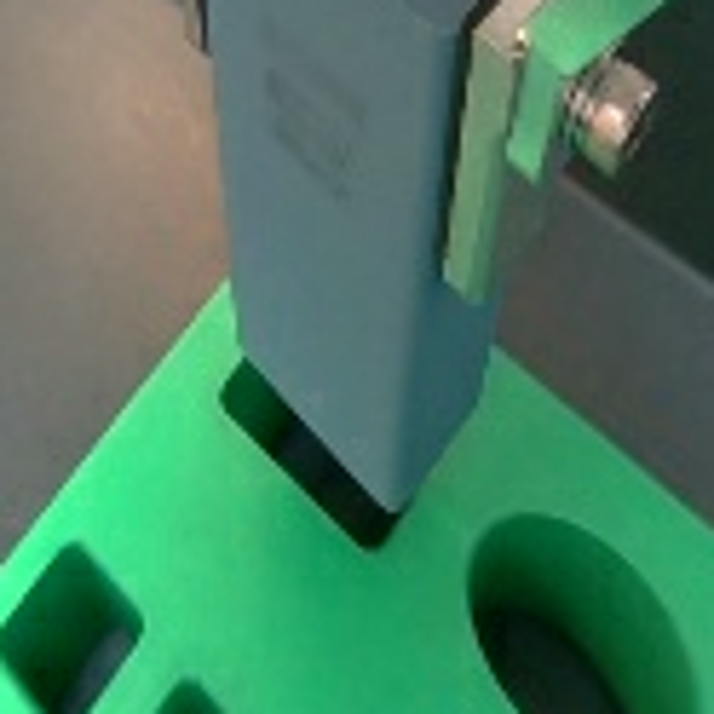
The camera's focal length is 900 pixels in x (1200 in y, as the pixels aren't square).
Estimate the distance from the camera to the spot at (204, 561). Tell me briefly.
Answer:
The depth is 22 cm.
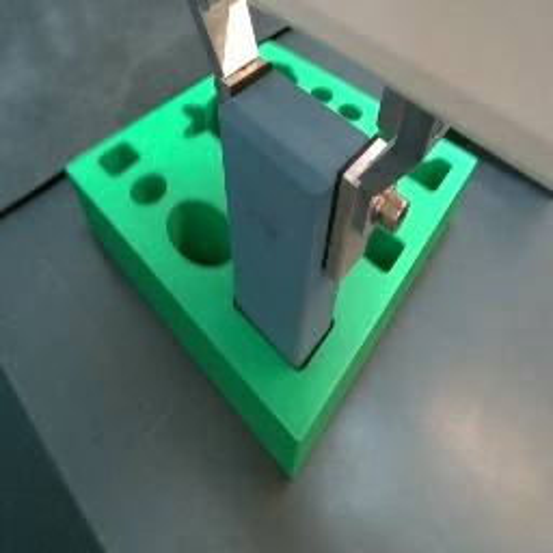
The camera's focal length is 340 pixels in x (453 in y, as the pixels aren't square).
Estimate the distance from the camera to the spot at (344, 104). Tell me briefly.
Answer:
The depth is 31 cm.
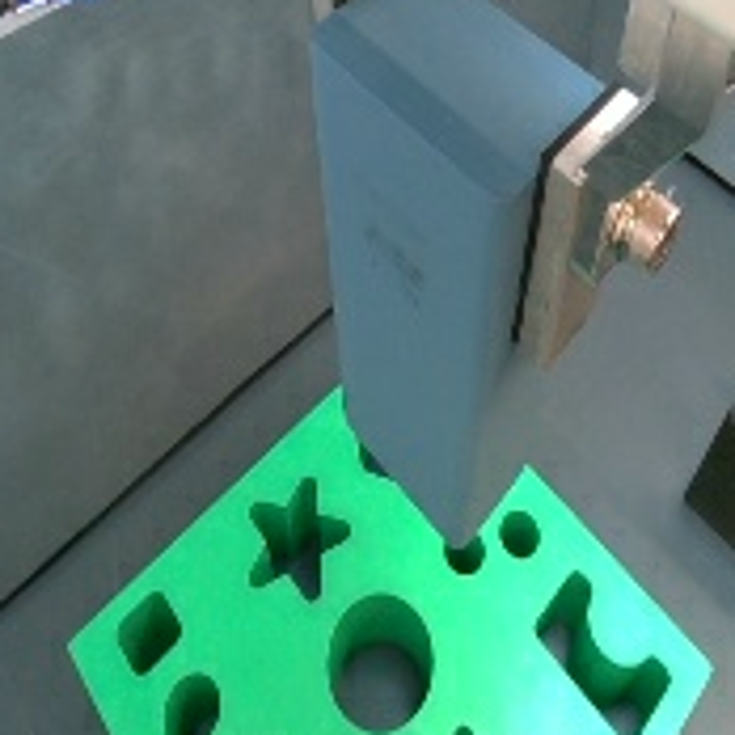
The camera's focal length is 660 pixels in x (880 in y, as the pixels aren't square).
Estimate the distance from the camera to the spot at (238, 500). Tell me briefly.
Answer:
The depth is 37 cm.
